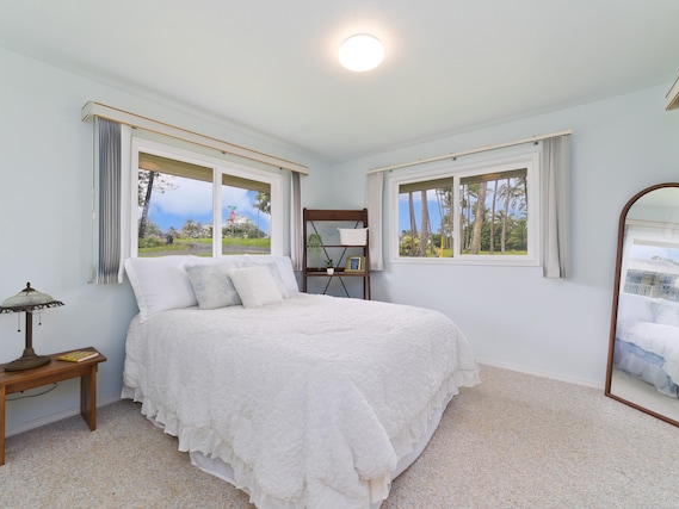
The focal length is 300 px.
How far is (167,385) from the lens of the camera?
1877 mm

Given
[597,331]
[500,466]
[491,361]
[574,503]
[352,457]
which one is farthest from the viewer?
[491,361]

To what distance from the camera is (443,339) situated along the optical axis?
6.83 ft

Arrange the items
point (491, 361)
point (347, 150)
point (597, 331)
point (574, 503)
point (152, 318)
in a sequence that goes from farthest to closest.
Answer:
point (347, 150), point (491, 361), point (597, 331), point (152, 318), point (574, 503)

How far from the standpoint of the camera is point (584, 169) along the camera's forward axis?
8.86 ft

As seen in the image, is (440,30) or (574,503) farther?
(440,30)

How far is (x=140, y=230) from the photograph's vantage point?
8.81ft

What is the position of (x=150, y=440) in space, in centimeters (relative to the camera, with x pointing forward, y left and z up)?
(192, 119, -118)

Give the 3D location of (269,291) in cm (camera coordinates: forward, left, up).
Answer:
(270, 63, -33)

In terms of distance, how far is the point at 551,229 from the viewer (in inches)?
109

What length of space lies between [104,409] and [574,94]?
451 centimetres

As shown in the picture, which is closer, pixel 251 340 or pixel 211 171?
pixel 251 340

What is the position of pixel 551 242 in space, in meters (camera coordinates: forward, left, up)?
(2.77, -1.93, 0.11)

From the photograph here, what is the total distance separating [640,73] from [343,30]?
88.3 inches

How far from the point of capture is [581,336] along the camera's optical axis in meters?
2.72

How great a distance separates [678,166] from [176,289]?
13.2 feet

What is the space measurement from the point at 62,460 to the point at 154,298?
1045mm

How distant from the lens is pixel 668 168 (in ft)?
7.78

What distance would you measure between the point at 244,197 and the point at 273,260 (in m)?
0.82

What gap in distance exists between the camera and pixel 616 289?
8.23 feet

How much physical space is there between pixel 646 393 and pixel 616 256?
1056 millimetres

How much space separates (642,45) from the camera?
195cm

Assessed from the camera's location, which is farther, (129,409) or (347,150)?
(347,150)
